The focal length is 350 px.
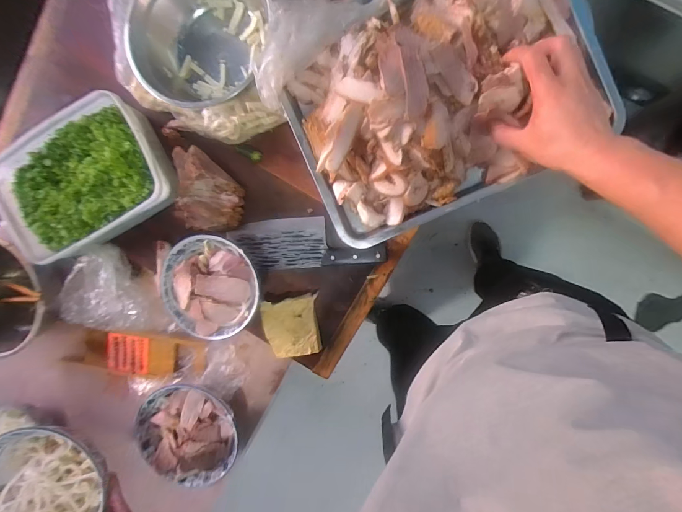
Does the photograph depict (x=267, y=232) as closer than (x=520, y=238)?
Yes

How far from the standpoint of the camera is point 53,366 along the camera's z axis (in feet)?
3.045

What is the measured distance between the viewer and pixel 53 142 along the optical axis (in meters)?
0.670

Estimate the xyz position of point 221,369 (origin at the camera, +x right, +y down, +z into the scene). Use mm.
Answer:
(-246, 233, 721)

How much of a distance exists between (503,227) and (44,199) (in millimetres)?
1474

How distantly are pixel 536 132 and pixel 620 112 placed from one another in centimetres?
14.6

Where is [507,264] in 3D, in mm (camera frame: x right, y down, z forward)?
(591, 32, 1239)

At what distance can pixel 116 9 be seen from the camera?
559 millimetres

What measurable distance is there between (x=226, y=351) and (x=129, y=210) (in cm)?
33.3

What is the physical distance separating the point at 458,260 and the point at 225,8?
117.9 cm

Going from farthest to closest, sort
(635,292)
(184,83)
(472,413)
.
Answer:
(635,292) > (184,83) > (472,413)

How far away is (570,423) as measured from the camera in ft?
0.801

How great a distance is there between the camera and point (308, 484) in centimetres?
151.1

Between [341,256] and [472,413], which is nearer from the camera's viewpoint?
[472,413]

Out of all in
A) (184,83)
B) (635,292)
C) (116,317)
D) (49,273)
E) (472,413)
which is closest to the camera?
(472,413)

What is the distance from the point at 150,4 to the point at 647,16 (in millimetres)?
1063

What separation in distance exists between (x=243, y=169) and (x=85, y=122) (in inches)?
11.87

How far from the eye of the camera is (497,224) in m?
1.454

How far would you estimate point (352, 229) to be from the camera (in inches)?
20.67

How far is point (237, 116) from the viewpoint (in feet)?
1.989

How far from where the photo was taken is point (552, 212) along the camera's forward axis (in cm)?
139.2

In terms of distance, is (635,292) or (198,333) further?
(635,292)

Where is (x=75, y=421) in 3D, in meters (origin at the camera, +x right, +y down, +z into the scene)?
(-0.631, 0.393, 0.834)
